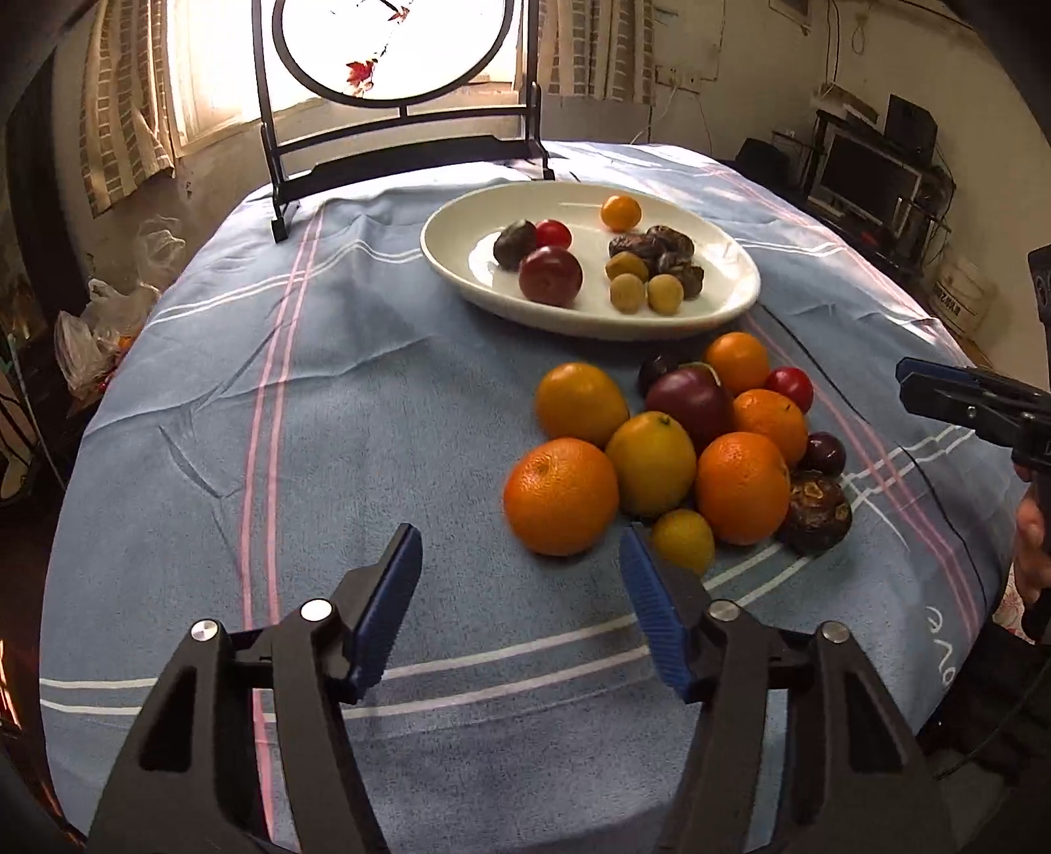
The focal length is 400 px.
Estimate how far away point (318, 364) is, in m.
0.218
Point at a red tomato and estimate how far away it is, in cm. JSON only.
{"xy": [793, 383], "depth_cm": 18.0}
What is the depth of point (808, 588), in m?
0.133
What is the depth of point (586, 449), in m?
0.140
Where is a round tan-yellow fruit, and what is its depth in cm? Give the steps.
Location: (651, 449)
Edges: (640, 414), (666, 512)
Size in pixels = sqrt((666 - 640)^2 + (512 - 414)^2) = 101 px
Physical size: about 3.8 cm
Depth = focal length * physical size / size in pixels = 400 * 3.8 / 101 = 15.0 cm
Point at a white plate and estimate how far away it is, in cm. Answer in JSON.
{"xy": [458, 238], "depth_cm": 29.1}
